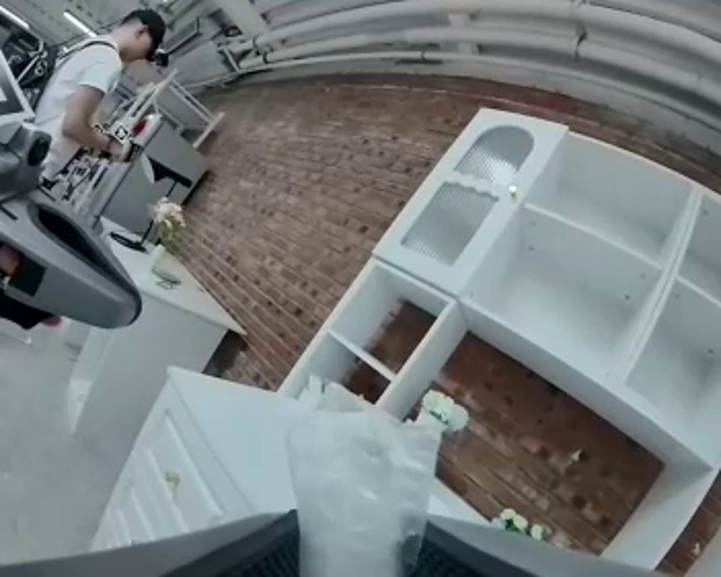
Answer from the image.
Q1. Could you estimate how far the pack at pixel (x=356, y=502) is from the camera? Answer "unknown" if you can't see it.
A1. 8.1cm

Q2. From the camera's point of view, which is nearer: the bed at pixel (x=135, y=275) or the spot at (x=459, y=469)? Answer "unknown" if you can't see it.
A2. unknown

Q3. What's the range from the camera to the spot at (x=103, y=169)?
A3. 209.9cm

